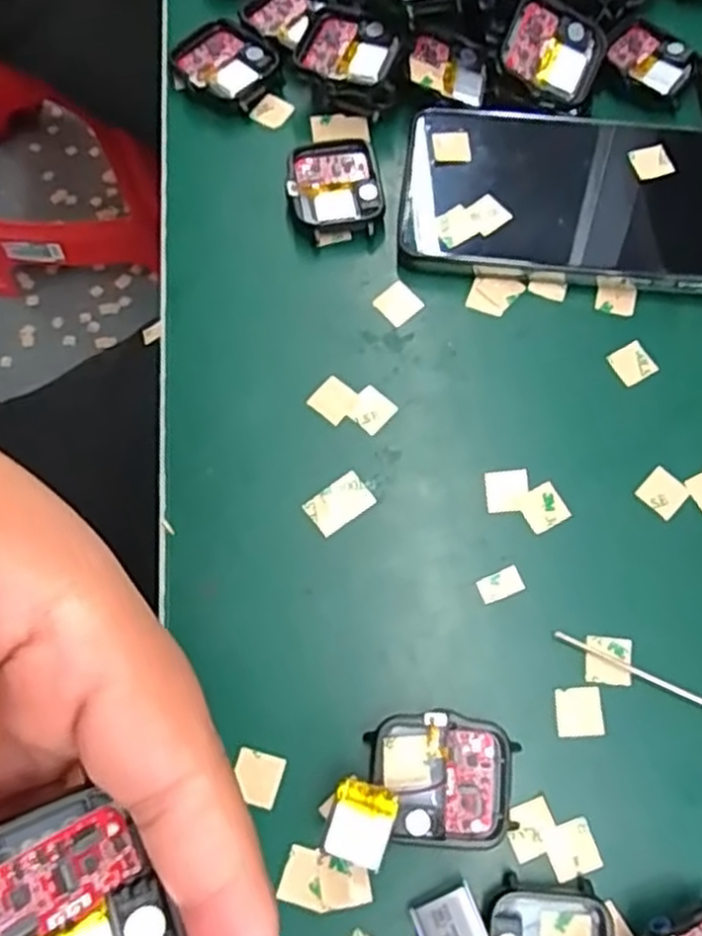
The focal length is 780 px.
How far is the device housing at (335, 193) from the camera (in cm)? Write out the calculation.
Edge pixels: (333, 141), (333, 245)
Actual size ≈ 4.4 cm
Apparent size = 245 - 141 = 104 px
Depth = focal length · actual size / apparent size = 780 · 4.4 / 104 = 33.0 cm
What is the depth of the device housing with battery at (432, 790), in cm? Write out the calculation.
Edge pixels: (335, 789), (510, 788)
Actual size ≈ 5.5 cm
Apparent size = √((510 - 335)² + (789 - 788)²) = 175 px
Depth = focal length · actual size / apparent size = 780 · 5.5 / 175 = 24.5 cm
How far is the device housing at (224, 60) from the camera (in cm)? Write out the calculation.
Edge pixels: (178, 43), (274, 83)
Actual size ≈ 4.7 cm
Apparent size = √((274 - 178)² + (83 - 43)²) = 104 px
Depth = focal length · actual size / apparent size = 780 · 4.7 / 104 = 35.2 cm
